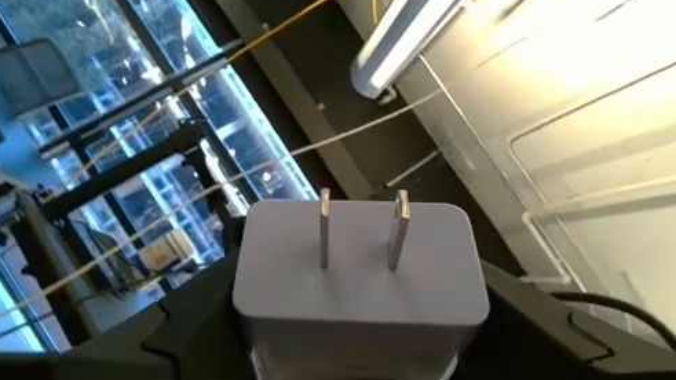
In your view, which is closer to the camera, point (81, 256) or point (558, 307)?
point (558, 307)

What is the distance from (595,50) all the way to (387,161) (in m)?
1.557

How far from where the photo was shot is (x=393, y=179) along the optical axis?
343.6 centimetres

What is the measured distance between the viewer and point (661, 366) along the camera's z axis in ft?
0.194

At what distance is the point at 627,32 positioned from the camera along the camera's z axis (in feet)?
6.830

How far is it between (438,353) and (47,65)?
9.791ft

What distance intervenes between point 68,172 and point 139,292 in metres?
2.209

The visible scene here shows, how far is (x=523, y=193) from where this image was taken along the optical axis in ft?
10.393

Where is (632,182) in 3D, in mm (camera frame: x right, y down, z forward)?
(1565, -40, 2476)

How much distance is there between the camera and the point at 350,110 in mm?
3357

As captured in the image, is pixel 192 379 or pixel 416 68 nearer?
pixel 192 379

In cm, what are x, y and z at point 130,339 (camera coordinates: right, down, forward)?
(-2.9, 2.1, 6.0)

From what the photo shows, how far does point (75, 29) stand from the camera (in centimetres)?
305.8

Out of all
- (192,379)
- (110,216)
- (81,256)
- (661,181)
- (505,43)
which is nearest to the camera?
(192,379)

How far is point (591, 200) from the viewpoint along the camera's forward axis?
2.761 m

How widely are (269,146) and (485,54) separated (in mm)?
1599

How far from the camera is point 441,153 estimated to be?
3586 millimetres

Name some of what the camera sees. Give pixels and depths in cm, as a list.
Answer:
- lavender charger (358,276): 8.0 cm
